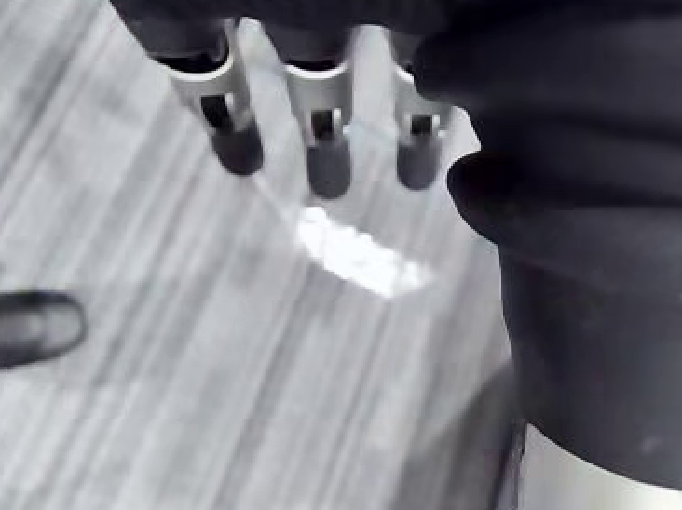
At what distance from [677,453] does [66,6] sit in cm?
70.5

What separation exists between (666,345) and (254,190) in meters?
0.61

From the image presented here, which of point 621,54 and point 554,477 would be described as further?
point 554,477

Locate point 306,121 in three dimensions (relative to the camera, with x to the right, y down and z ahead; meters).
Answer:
(-0.009, -0.037, 0.163)

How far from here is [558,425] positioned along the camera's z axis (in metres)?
0.08

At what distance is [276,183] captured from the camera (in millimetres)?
662

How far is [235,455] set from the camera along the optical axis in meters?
0.59

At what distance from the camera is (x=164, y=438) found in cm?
57.8

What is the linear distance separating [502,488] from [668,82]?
72.0cm

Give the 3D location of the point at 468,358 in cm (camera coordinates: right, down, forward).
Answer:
(16.4, 13.3, 70.5)

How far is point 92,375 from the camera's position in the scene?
570 millimetres

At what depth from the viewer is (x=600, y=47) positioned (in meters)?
0.05

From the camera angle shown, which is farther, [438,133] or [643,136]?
[438,133]

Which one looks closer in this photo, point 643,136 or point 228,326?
point 643,136

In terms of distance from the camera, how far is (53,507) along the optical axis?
540 millimetres

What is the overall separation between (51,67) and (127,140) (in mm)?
98

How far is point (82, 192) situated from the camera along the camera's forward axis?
0.60 meters

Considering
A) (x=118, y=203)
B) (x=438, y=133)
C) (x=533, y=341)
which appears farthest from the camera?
(x=118, y=203)

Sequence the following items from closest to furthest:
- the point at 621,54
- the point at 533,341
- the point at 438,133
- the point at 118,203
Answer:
1. the point at 621,54
2. the point at 533,341
3. the point at 438,133
4. the point at 118,203

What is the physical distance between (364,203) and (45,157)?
33.7cm

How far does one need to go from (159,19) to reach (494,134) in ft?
0.24

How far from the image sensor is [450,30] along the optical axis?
63 mm

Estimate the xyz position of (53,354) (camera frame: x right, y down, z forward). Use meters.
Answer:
(-0.274, 0.097, 0.562)
